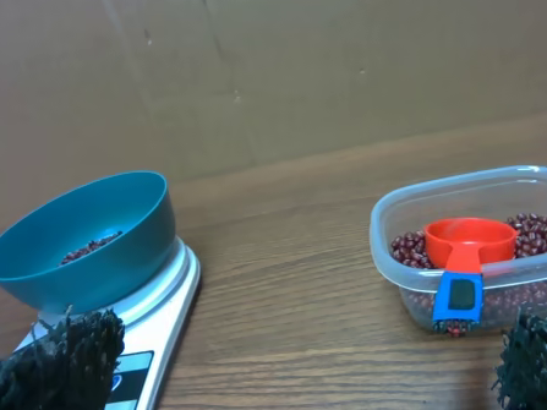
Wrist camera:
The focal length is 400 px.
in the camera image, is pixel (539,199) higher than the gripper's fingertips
yes
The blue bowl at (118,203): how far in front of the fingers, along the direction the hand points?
roughly 0.325 metres
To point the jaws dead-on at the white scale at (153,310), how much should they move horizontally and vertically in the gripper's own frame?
left by 0.147 metres; down by 0.174 metres
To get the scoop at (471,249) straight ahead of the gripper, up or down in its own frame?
down
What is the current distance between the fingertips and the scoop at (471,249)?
roughly 0.193 metres
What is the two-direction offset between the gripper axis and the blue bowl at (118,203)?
left by 0.227 metres; down by 0.130 metres
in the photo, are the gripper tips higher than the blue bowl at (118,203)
no
